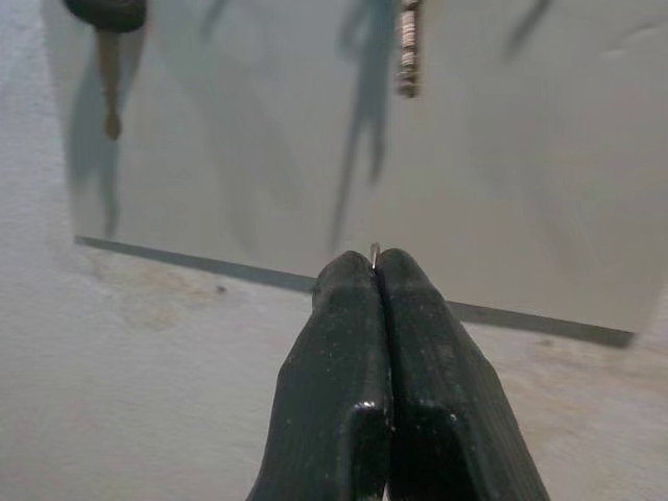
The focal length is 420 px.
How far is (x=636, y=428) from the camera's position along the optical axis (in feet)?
0.68

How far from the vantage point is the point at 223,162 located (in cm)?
20.7

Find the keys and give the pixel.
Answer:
[374,251]

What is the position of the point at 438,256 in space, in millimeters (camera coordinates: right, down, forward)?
(49, 5, 197)

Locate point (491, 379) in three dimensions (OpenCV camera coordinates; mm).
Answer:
(24, 21, 65)

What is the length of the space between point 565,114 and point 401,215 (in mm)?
77

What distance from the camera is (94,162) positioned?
0.739 feet

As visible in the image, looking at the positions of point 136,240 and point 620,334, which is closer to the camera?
point 620,334

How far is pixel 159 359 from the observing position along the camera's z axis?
264mm

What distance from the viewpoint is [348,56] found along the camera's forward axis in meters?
0.18

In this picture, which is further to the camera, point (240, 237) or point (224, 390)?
point (224, 390)

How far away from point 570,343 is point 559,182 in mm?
79

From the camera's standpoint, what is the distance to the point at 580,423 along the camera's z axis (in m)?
0.21

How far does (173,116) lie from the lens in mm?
204

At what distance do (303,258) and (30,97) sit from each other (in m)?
0.17

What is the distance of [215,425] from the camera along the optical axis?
0.27 metres

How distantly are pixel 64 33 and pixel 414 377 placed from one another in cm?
23.6
